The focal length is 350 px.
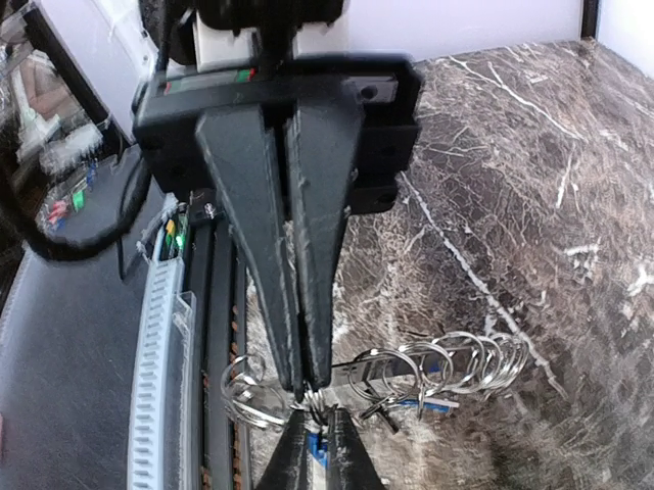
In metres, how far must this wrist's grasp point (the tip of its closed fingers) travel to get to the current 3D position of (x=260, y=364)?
0.200

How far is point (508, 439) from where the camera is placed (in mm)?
193

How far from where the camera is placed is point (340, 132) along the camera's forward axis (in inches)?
3.60

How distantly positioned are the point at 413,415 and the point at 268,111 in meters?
0.223

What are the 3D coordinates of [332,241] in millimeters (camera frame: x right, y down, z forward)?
(4, -1, 88)

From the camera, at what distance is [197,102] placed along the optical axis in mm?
93

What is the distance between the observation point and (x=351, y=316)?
0.287m

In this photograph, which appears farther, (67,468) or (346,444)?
(67,468)

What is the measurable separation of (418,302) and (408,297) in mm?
10

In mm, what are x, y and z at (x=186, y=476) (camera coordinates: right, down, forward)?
(-108, 189, 232)

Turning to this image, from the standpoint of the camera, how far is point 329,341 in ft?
0.281

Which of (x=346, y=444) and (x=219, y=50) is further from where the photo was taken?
(x=219, y=50)

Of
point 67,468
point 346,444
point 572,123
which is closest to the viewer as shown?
point 346,444

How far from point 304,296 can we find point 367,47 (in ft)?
1.937

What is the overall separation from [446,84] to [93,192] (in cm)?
63.6

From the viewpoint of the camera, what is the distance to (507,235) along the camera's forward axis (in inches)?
11.36

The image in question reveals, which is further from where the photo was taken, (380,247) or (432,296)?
(380,247)

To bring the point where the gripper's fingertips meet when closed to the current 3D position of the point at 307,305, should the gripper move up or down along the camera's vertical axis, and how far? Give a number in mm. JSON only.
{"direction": "up", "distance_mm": 37}

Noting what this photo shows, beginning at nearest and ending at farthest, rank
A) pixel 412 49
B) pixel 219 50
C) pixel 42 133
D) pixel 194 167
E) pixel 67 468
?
pixel 219 50 < pixel 194 167 < pixel 67 468 < pixel 412 49 < pixel 42 133

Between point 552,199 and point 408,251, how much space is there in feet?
0.535

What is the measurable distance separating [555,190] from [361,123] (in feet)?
1.025

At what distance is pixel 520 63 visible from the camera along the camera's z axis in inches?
17.88

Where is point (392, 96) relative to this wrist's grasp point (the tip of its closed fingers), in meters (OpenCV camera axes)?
(0.026, -0.105, 0.021)

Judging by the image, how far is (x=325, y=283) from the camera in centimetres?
8.7

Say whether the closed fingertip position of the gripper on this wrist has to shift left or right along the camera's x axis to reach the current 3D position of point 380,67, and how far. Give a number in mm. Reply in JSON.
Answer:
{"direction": "right", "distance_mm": 21}

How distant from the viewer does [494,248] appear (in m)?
0.286

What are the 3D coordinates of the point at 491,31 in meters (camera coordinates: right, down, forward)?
(0.332, -0.410, 0.525)
